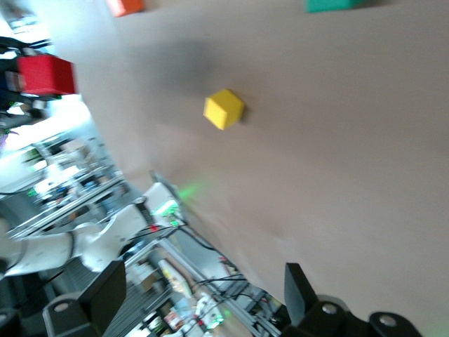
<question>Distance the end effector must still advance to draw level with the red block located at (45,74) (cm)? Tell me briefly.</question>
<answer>Approx. 22.0 cm.</answer>
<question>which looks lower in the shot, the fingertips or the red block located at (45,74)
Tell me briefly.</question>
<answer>In the shot, the fingertips appear lower than the red block located at (45,74).</answer>
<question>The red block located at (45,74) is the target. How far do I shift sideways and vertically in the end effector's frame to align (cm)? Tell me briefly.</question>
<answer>Shift 22.9 cm left and 16.3 cm up.</answer>
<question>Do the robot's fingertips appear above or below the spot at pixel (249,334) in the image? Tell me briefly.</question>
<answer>The robot's fingertips appear above the spot at pixel (249,334) in the image.</answer>
